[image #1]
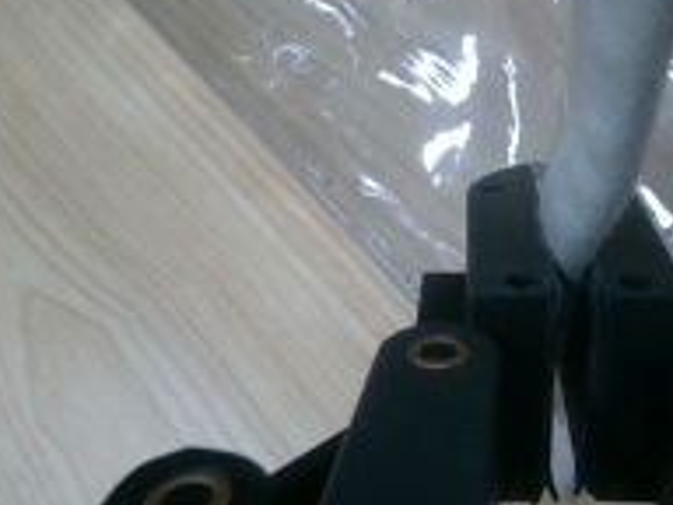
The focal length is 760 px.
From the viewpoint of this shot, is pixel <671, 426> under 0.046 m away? no
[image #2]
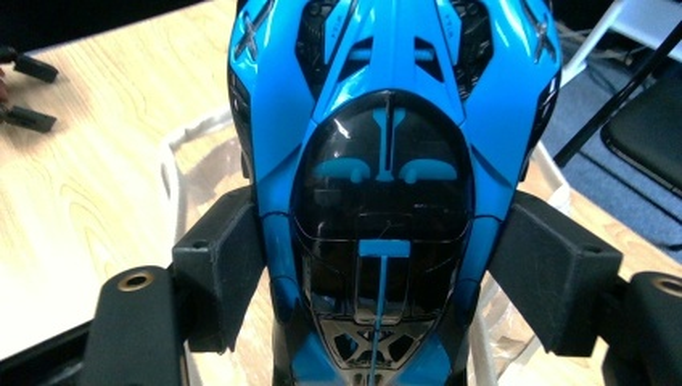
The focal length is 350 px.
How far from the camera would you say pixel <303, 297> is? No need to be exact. Looks like 0.09 m.
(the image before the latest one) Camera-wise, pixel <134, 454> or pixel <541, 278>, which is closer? pixel <541, 278>
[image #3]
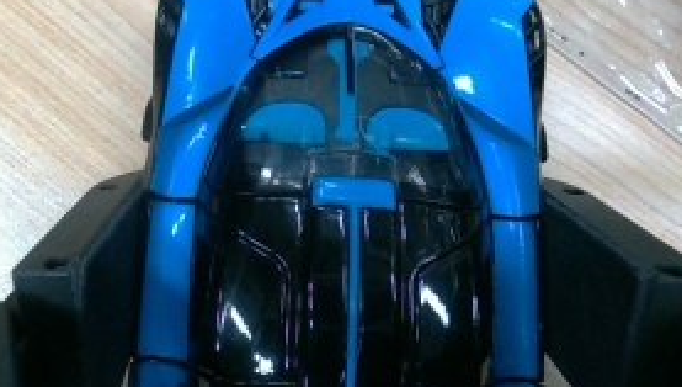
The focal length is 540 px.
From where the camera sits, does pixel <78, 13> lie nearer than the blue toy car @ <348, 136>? no
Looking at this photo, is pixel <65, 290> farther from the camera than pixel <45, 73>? no
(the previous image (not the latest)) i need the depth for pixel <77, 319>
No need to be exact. Pixel <77, 319> sits about 0.31 m away.
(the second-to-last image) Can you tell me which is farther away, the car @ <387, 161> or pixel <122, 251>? Looks like pixel <122, 251>.
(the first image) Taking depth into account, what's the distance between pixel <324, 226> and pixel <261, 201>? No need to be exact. I'd say 0.02 m.
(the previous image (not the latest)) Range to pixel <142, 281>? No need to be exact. 0.07 m from the camera.
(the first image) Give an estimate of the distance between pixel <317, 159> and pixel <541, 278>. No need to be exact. Estimated: 0.12 m.
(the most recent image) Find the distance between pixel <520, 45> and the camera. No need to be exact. It's 0.10 m away.
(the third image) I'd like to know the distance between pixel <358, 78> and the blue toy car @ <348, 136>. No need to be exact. About 0.01 m.
